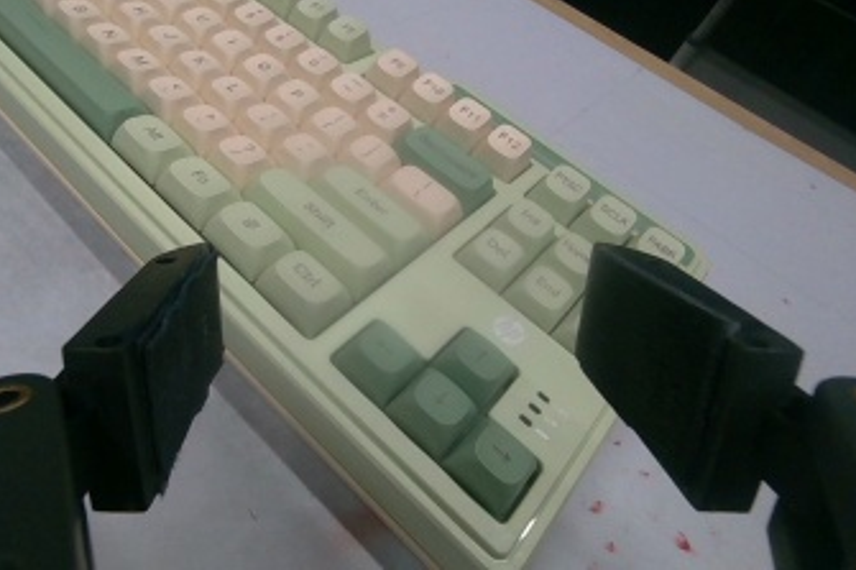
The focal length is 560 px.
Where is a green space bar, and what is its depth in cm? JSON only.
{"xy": [88, 88], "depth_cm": 18.3}
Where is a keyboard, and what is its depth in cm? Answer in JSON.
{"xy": [264, 136], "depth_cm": 18.9}
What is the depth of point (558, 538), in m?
0.15
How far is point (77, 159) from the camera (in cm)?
17.3
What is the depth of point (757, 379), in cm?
6.6
